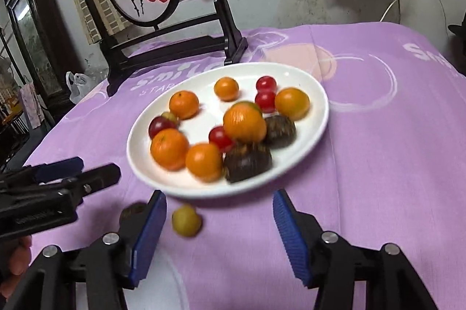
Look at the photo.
Question: Depth-wise, which is further back, the small yellow fruit or the black stand? Answer in a sentence.
Answer: Seen from the camera, of the small yellow fruit and the black stand the further one is the black stand.

Question: Let's figure out how wide the small yellow fruit is. Answer in a sentence.
Answer: Side to side, the width of the small yellow fruit is about 28mm.

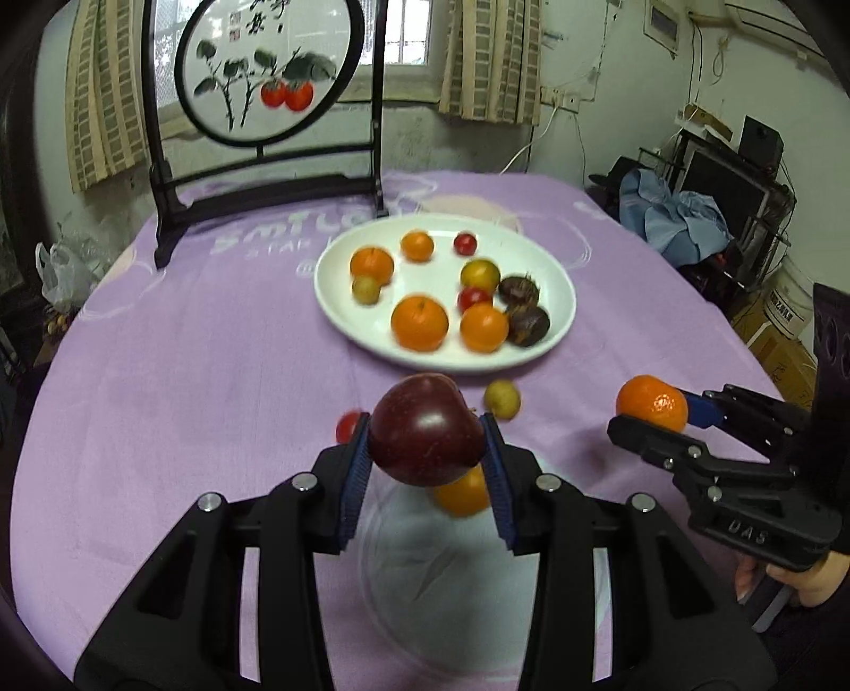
Question: Depth-wise, which is further back, the mandarin or the dark red apple? Answer in a sentence.
Answer: Seen from the camera, of the mandarin and the dark red apple the further one is the mandarin.

Question: Let's figure out how wide the pale fruit at <501, 399> is. Answer in a sentence.
Answer: Side to side, the width of the pale fruit at <501, 399> is about 27mm.

